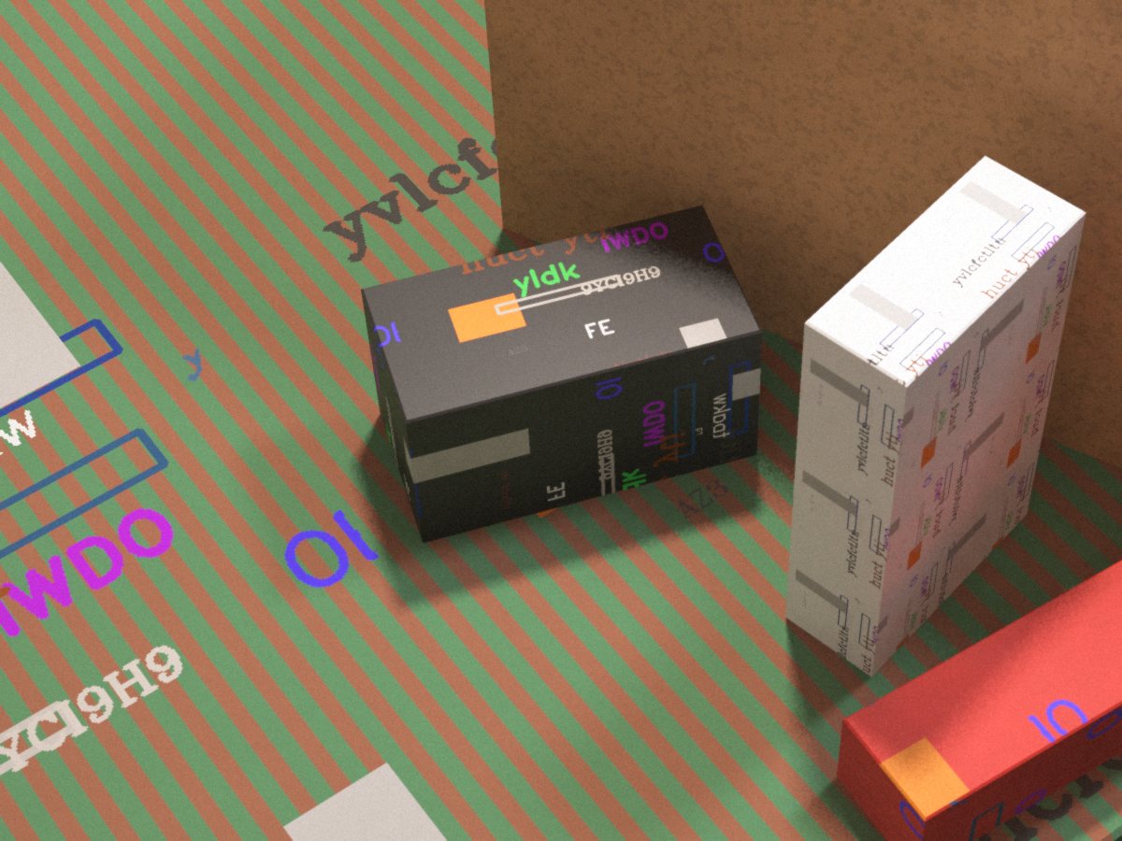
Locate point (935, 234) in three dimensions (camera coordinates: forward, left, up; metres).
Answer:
(0.727, -0.114, 0.057)

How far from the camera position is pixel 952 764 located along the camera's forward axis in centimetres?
75.1

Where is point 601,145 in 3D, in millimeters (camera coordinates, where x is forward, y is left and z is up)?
(883, -15, 102)

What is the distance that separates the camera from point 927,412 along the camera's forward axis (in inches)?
28.22

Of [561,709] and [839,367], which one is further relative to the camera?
[561,709]

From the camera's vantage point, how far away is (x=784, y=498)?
863 mm

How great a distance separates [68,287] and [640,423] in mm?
249

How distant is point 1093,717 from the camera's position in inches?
29.90

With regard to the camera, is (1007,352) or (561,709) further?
(561,709)

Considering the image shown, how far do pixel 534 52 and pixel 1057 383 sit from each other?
0.22 metres

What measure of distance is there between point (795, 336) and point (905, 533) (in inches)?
6.40

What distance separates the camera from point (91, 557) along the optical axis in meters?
0.86

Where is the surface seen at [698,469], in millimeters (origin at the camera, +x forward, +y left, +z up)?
(871, -50, -18)

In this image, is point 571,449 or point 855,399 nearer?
point 855,399

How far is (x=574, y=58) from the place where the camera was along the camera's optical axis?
0.85 m

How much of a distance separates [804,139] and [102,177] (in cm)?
31.1

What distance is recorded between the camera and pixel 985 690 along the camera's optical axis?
0.77 metres

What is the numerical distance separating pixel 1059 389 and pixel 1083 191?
9.9cm

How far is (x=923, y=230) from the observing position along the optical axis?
72.8 cm

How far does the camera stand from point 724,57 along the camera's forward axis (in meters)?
0.82

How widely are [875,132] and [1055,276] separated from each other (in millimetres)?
95
